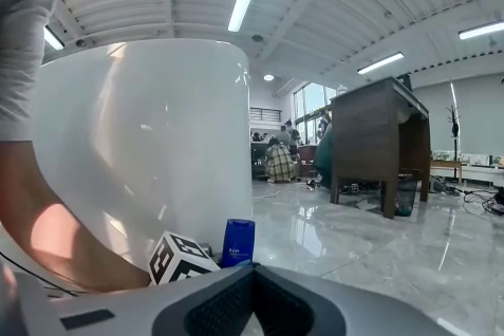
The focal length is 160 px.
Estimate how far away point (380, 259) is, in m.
0.424
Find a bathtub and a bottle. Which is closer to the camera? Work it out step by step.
Bathtub: at (156, 145), depth ≈ 30.5 cm
Bottle: at (238, 242), depth ≈ 27.3 cm
Depths: 27.3 < 30.5
Closer to the camera: bottle
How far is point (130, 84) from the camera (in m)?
0.264
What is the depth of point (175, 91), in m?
0.299
